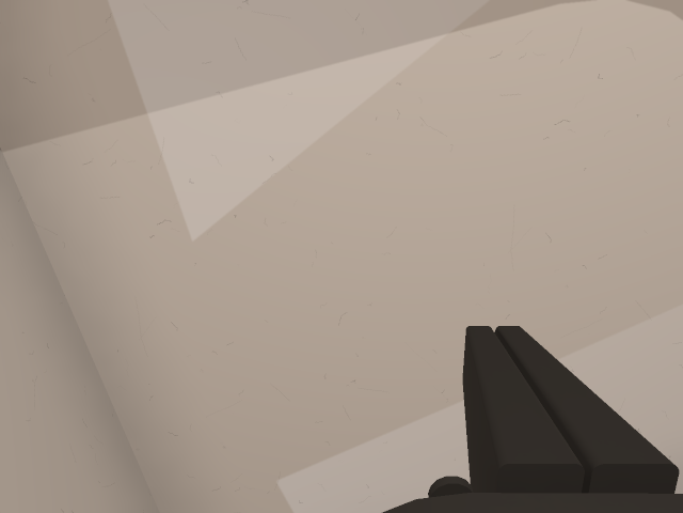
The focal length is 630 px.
1. Which one is more distant from the lens: the spot at pixel <75, 43> or the spot at pixel <228, 438>? Reply in plain English.
The farther one is the spot at pixel <228, 438>.
2. Would you say the bin at <321, 238> or the spot at pixel <415, 495> is farther from the camera? Reply in plain English.
the spot at pixel <415, 495>
3. How much distance separates the camera from the spot at pixel <223, 207>? Reply in plain English.
The spot at pixel <223, 207> sits about 236 mm away.
4. Say the depth of the spot at pixel <144, 321>. Reply in plain English.
I'd say 251 mm.
